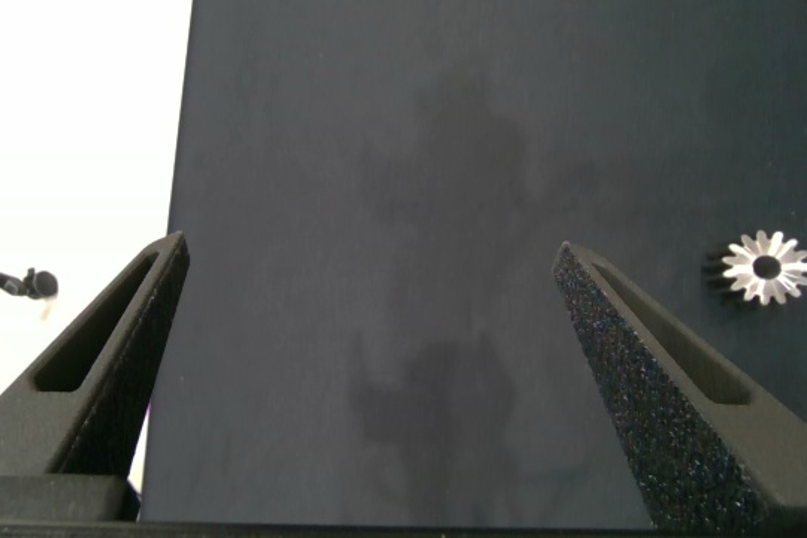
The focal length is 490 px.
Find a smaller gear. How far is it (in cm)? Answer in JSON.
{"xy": [768, 266], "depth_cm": 32.2}
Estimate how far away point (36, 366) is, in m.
0.08
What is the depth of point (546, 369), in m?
0.38
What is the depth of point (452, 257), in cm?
40.7
